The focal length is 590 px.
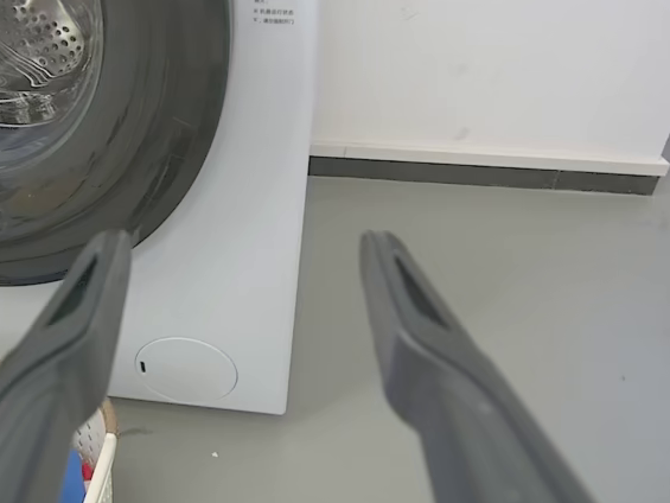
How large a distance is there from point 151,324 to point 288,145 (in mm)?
254

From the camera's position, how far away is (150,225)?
457mm

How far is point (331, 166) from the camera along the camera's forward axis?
3.800 feet

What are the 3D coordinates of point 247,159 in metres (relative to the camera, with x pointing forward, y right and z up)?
(0.470, -0.072, 0.075)

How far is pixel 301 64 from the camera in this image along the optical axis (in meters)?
0.422

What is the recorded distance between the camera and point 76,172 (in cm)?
44.4

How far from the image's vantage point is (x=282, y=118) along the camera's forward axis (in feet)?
1.472

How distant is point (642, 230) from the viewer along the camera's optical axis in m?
1.139

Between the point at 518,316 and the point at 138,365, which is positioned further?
the point at 518,316

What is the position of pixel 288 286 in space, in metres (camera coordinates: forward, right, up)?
(0.556, -0.045, -0.033)

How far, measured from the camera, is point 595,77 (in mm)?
1090

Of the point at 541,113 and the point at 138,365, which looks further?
the point at 541,113

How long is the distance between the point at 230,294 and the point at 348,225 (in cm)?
50.8

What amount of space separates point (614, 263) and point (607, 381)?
10.92 inches

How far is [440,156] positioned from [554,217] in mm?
230

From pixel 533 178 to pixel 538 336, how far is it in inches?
16.30

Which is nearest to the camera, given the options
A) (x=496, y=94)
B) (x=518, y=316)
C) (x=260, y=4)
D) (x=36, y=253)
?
(x=260, y=4)

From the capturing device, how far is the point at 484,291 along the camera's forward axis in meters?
0.959

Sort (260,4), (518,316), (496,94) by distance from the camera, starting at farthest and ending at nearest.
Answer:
(496,94) → (518,316) → (260,4)

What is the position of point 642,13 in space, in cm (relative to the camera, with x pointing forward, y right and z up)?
(103.0, 50.3, 39.5)

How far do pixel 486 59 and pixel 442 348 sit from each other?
1.053 meters

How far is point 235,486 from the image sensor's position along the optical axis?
64.2 centimetres
